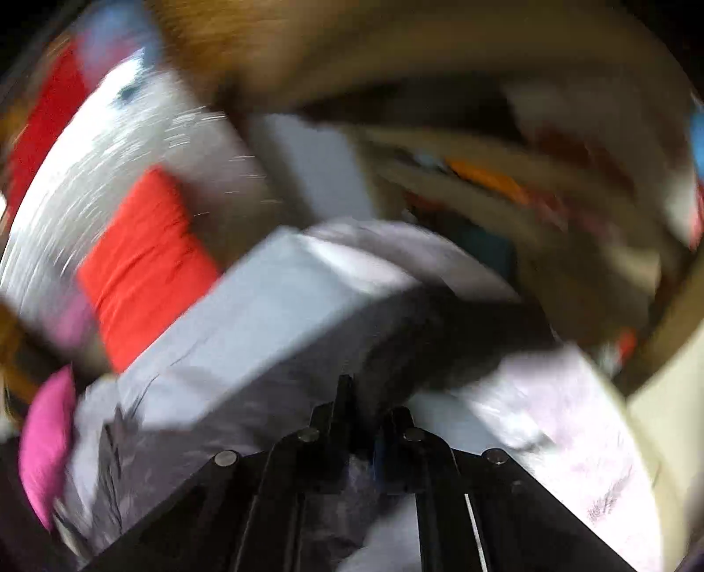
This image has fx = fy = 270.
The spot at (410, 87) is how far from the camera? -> 40.4 centimeters
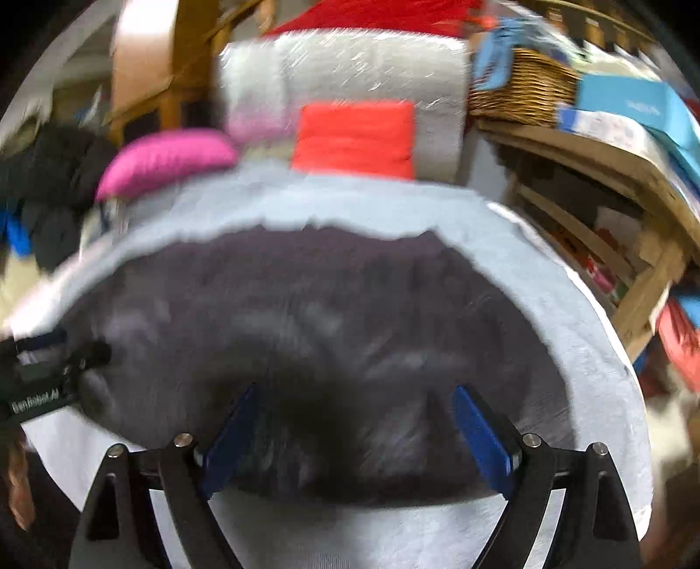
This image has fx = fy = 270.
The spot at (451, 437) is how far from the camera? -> 13.2 centimeters
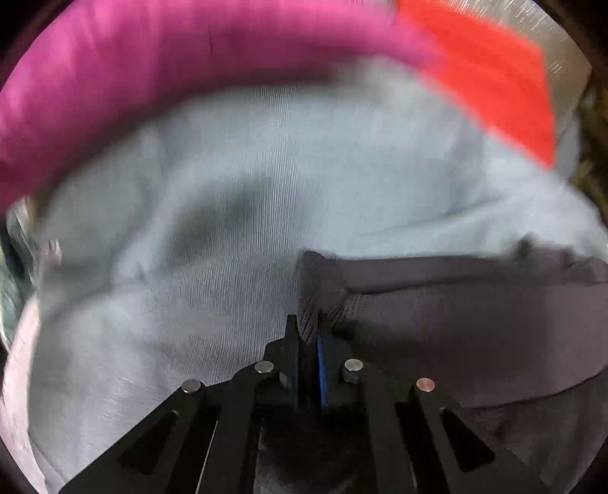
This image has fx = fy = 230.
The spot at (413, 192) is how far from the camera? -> 13.4 centimeters
